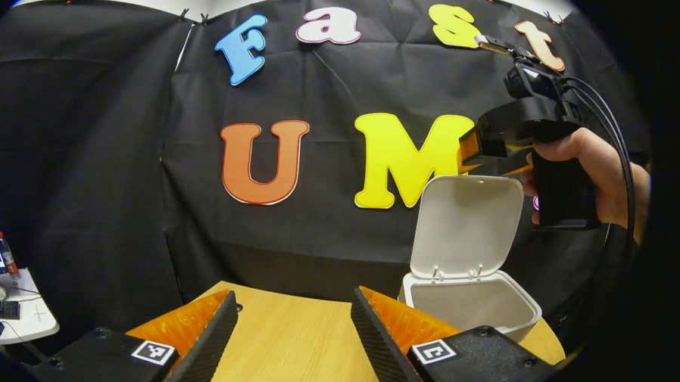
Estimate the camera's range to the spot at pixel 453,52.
58.7 centimetres.
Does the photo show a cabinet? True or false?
False.
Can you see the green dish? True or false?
False.
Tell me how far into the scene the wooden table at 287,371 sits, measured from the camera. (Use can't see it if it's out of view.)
33.6 centimetres.
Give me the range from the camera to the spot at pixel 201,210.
68.3 centimetres.
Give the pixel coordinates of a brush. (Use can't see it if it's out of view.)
can't see it
